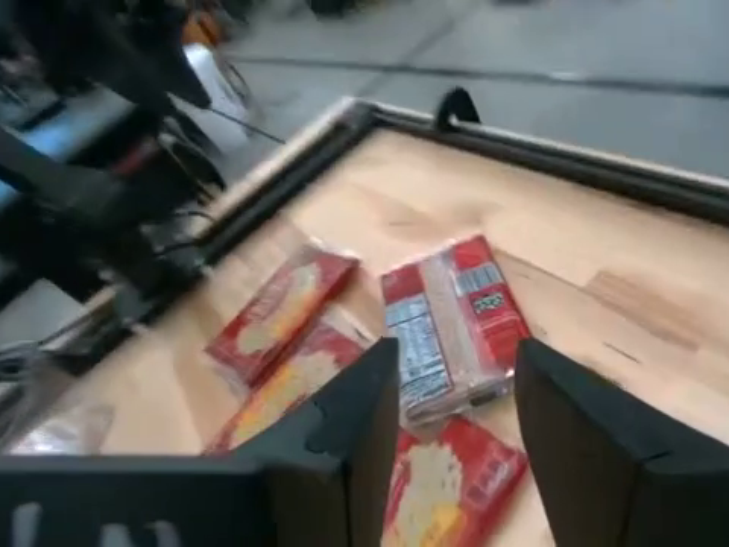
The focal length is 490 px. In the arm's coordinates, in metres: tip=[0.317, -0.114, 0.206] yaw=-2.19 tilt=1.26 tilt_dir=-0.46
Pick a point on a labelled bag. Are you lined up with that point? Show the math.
Labelled bag: at (444, 328)
Going straight down, the gripper lands: below the image
Gap right in the image ≈ -0.070 m
Gap up in the image ≈ 0.192 m
Image right, in the arm's axes = (cos(yaw), sin(yaw)) = (cos(-2.19), sin(-2.19)) = (-0.580, -0.814)
Image up, in the arm's axes = (-sin(yaw), cos(yaw)) = (0.814, -0.580)
Move = gap right × image right + gap up × image up = -0.070 × (-0.580, -0.814) + 0.192 × (0.814, -0.580) = (0.197, -0.054) m
Goal = tip + move = (0.317, -0.114) + (0.197, -0.054) = (0.514, -0.168) m
Length of the move = √(0.197² + (-0.054)²) = 0.204 m
Lined up (within 0.02 m)? 0.204 ≥ 0.02, so no
